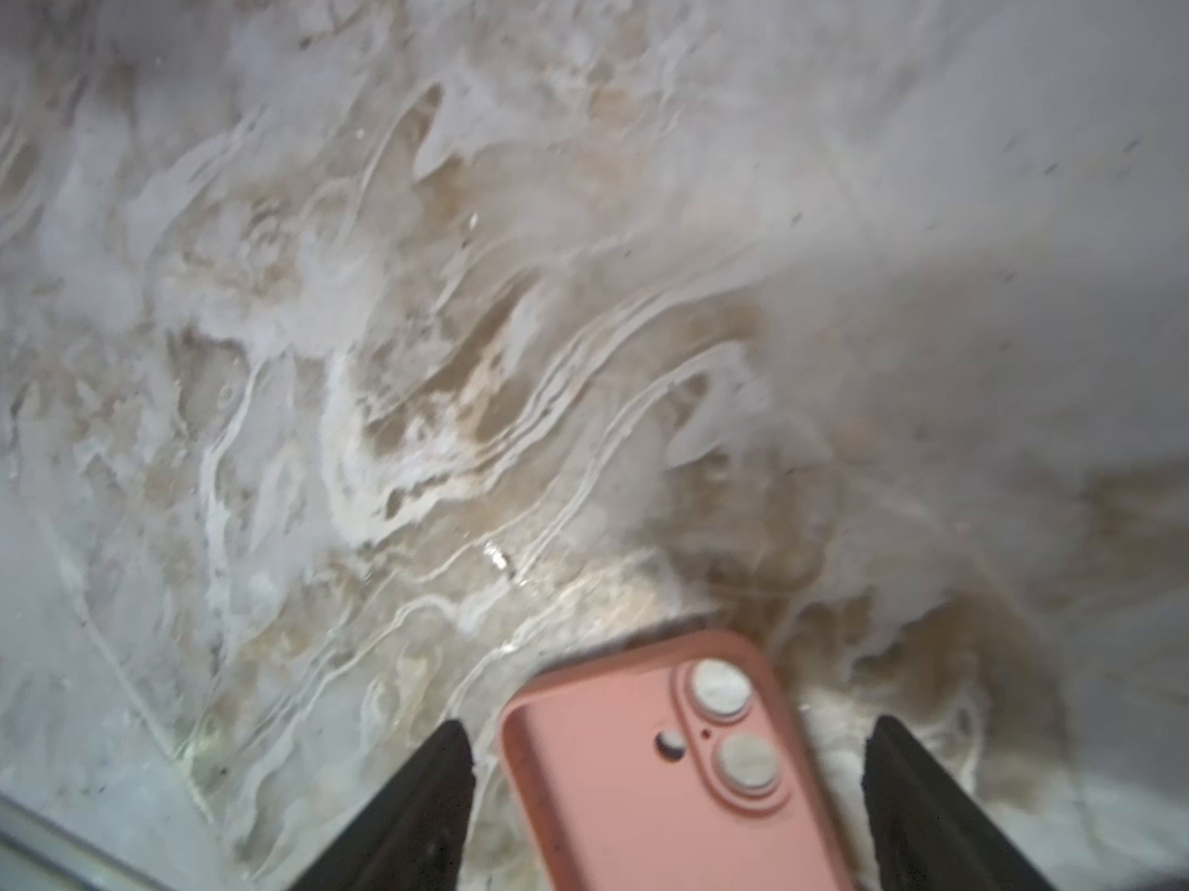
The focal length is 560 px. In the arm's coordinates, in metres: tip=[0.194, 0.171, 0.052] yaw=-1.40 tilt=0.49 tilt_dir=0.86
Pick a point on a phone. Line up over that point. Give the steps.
Phone: pixel (667, 792)
Where the gripper would land: (713, 656)
Offset right in the image ≈ -0.014 m
Offset up in the image ≈ -0.037 m
Image right, in the arm's axes = (cos(yaw), sin(yaw)) = (cos(-1.40), sin(-1.40)) = (0.170, -0.985)
Image up, in the arm's axes = (-sin(yaw), cos(yaw)) = (0.985, 0.170)
Move = offset right × image right + offset up × image up = -0.014 × (0.170, -0.985) + (-0.037) × (0.985, 0.170) = (-0.039, 0.007) m
New position = tip + move = (0.194, 0.171) + (-0.039, 0.007) = (0.155, 0.178) m
Length of the move = √((-0.039)² + 0.007²) = 0.040 m
Lined up to begin with (within 0.02 m)? 0.040 ≥ 0.02, so no
